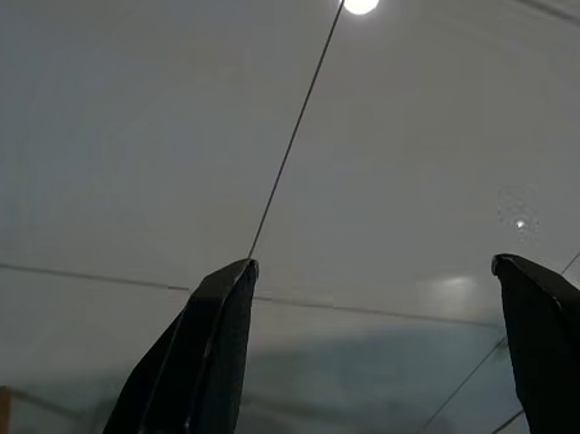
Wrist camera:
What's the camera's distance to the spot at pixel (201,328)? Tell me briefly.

Around 8.5 cm.

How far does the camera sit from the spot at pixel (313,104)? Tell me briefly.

I'd estimate 67.7 cm.

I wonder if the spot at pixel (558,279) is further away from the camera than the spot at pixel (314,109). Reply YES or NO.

NO

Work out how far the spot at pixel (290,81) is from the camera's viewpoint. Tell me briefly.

I'd say 65.5 cm.

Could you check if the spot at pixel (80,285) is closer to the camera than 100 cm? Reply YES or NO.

YES

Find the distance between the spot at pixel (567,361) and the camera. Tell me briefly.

The depth is 7.9 cm.

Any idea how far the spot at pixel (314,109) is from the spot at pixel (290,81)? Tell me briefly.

I get 5.2 cm.

